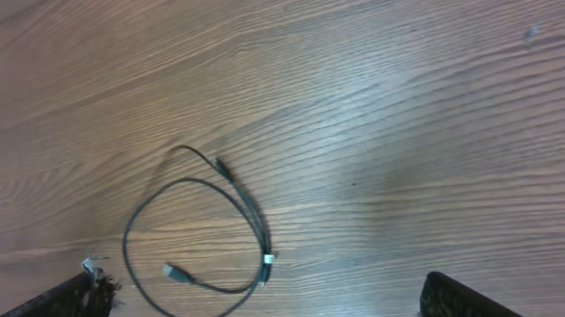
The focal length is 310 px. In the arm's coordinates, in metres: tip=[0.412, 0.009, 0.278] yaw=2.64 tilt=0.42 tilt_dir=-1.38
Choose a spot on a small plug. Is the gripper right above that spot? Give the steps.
Small plug: at (174, 273)
Going straight down, the gripper lands at: (338, 176)
Error right in the picture ≈ -0.223 m
Error up in the picture ≈ -0.147 m
Picture right, in the arm's axes = (cos(yaw), sin(yaw)) = (cos(2.64), sin(2.64)) = (-0.877, 0.481)
Picture up, in the arm's axes = (-sin(yaw), cos(yaw)) = (-0.481, -0.877)
Move = error right · picture right + error up · picture up = -0.223 · (-0.877, 0.481) + (-0.147) · (-0.481, -0.877) = (0.266, 0.022) m
New position = tip + move = (0.412, 0.009) + (0.266, 0.022) = (0.678, 0.031) m
Distance to move = √(0.266² + 0.022²) = 0.267 m
Lined up (within 0.02 m)? 0.267 ≥ 0.02, so no
